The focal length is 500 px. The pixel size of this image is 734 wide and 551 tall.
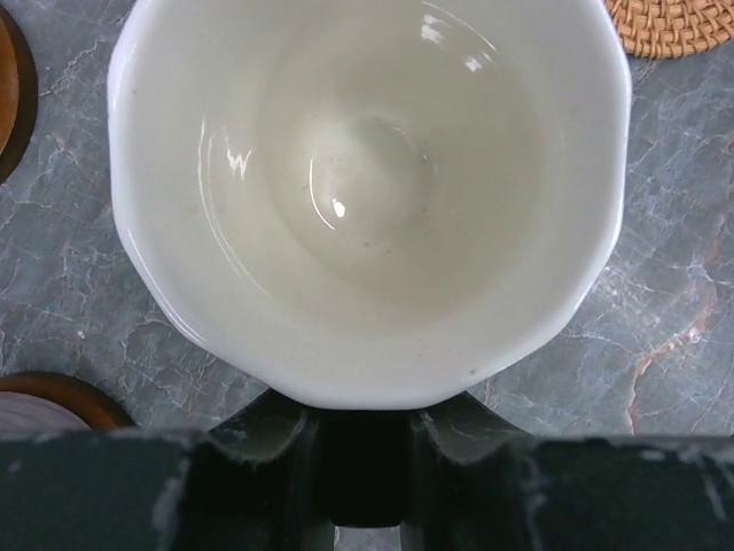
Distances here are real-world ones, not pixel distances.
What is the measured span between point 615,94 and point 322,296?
0.207ft

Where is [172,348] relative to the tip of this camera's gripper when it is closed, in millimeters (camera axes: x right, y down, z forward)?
(-87, 13, 72)

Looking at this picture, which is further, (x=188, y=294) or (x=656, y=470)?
(x=188, y=294)

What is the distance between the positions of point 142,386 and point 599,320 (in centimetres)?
20.2

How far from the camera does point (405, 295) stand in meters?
0.102

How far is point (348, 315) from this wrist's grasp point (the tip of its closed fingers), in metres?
0.052

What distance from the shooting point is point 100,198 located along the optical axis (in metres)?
0.221

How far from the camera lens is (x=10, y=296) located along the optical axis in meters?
0.225

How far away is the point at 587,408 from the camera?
0.211 meters

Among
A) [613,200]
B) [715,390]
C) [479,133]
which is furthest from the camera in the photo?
[715,390]

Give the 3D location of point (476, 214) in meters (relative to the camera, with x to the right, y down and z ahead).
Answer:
(0.023, -0.013, 0.104)

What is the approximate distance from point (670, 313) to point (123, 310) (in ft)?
0.781

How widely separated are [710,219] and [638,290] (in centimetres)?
4.2

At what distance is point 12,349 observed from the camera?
226mm

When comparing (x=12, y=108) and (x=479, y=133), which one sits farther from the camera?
(x=12, y=108)

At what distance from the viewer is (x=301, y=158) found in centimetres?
11.3

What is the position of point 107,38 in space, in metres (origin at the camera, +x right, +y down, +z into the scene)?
(-0.114, -0.104, 0.218)

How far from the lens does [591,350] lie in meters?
0.210

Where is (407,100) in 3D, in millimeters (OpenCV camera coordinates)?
(9, -40, 112)

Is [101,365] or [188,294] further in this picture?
[101,365]

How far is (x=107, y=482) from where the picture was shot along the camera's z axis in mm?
33

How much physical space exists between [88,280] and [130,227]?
169 millimetres

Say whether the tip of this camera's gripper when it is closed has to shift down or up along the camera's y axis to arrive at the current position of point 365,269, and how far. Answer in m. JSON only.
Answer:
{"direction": "up", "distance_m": 0.020}

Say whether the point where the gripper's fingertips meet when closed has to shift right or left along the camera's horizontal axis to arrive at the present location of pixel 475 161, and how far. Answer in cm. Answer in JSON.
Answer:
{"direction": "right", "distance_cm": 2.3}

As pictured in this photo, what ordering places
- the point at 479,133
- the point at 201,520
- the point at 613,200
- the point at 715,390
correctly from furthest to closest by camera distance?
the point at 715,390, the point at 479,133, the point at 613,200, the point at 201,520

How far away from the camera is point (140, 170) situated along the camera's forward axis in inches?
3.15

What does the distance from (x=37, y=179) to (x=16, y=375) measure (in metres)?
0.088
